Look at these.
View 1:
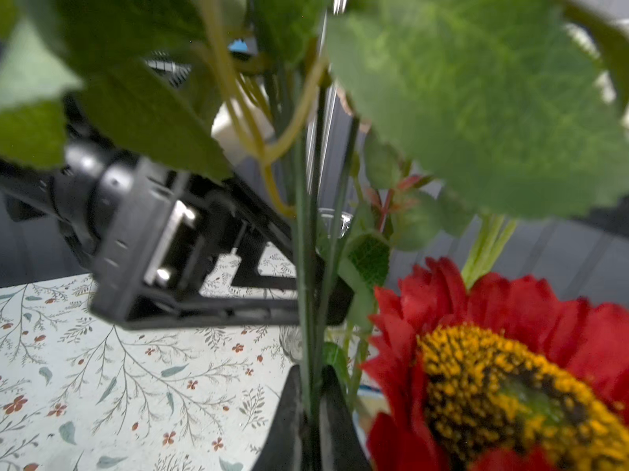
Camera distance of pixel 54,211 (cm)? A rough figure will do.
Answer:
14
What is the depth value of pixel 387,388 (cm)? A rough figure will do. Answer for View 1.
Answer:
9
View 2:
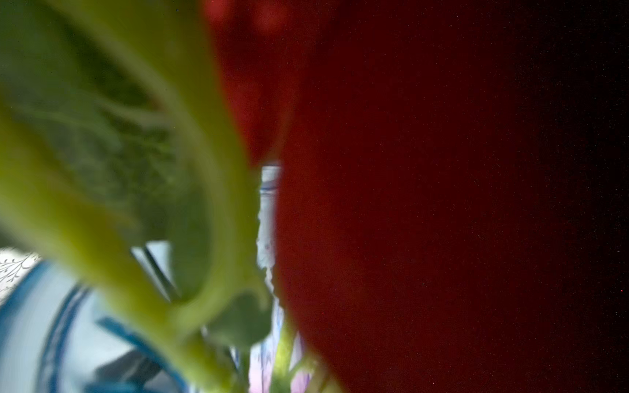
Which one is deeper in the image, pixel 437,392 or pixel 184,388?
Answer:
pixel 184,388
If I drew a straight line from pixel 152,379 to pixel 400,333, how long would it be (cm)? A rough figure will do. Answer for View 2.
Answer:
7
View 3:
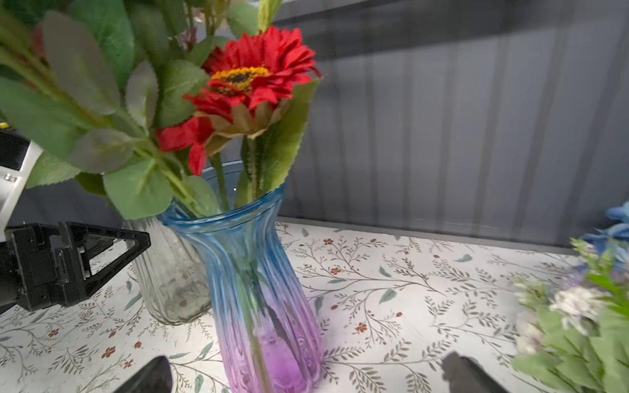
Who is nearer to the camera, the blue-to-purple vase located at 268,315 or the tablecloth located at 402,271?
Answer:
blue-to-purple vase
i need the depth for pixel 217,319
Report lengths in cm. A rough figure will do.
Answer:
24
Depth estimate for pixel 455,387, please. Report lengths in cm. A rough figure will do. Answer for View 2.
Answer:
7
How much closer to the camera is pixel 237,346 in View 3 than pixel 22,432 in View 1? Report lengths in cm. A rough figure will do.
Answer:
5
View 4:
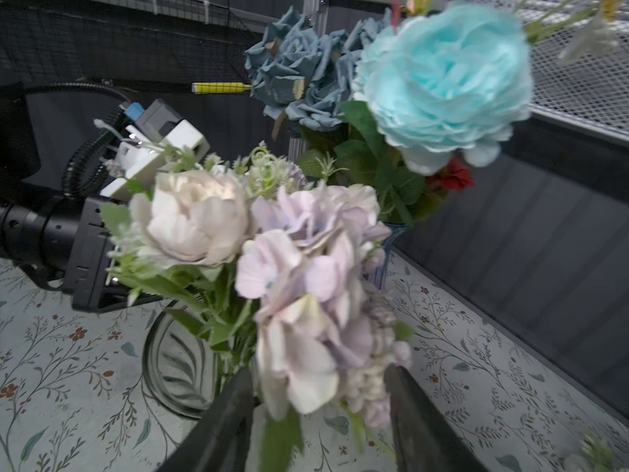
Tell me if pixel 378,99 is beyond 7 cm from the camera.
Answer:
Yes.
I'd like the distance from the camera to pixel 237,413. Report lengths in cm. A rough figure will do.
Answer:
8
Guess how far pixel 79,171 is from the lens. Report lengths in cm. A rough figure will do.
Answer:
19
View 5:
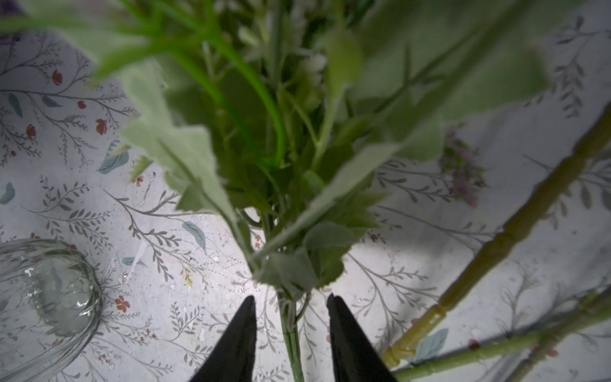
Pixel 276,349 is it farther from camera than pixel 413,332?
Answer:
Yes.
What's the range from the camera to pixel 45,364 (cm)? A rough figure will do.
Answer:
21
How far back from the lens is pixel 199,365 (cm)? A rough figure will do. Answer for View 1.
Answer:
38
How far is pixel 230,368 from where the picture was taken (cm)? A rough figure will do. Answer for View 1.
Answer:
39
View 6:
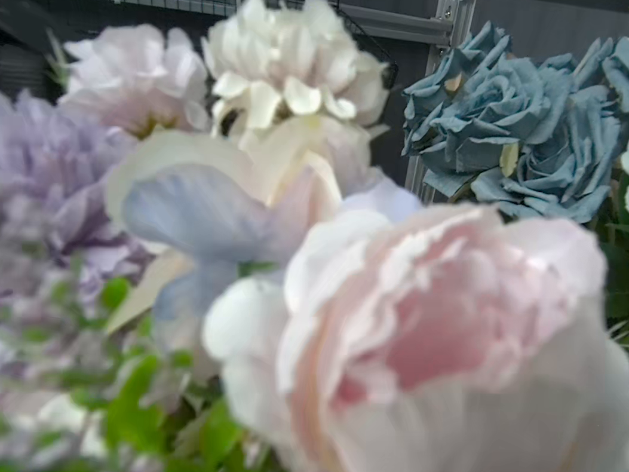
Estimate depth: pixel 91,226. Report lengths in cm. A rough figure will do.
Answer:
10
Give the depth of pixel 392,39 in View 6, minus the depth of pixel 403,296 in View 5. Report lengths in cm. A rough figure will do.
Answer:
51
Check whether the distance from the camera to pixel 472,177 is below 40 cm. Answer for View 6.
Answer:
Yes.
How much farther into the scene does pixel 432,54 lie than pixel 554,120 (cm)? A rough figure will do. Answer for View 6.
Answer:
49
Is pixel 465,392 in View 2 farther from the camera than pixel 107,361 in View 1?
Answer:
No.
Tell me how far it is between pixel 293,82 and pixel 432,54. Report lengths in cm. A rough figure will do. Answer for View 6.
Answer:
68
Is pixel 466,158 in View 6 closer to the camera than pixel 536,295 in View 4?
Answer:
Yes.
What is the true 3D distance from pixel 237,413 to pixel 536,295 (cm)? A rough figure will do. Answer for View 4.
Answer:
59
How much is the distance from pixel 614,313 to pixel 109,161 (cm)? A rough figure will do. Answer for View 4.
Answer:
68
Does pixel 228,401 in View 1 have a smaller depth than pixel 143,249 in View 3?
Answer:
No.
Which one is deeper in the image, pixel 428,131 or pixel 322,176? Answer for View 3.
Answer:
pixel 322,176
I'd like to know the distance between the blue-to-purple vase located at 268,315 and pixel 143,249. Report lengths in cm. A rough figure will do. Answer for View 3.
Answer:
16
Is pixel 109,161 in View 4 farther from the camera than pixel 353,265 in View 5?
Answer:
Yes.
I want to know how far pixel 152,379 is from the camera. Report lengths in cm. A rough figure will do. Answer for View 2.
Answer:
7
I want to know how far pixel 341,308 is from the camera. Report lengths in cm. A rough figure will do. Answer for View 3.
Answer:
37
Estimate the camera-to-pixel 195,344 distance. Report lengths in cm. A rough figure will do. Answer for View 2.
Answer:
7
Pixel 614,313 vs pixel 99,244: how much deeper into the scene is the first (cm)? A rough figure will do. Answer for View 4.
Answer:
24
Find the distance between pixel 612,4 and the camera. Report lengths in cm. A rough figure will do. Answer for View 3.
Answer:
31
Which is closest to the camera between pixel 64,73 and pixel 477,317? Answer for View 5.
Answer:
pixel 477,317
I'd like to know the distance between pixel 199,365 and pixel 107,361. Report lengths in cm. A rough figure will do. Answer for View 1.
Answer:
12
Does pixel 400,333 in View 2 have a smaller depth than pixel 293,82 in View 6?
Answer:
Yes.
